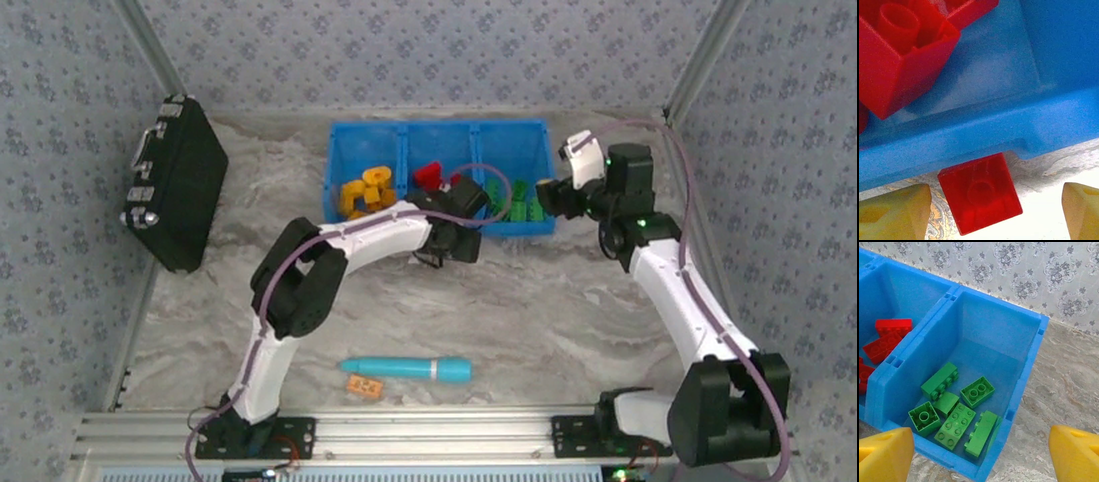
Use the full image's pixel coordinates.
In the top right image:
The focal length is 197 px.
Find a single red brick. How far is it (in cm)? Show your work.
Location: (979, 192)
Edge pixels: (948, 203), (1012, 180)
Span in pixels = √((1012 - 948)² + (203 - 180)²) = 68 px
Real span ≈ 3.1 cm
Depth = focal length · real span / span in pixels = 197 · 3.1 / 68 = 9.0 cm
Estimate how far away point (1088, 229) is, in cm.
6.8
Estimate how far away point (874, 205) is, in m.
0.070
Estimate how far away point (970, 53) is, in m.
0.106
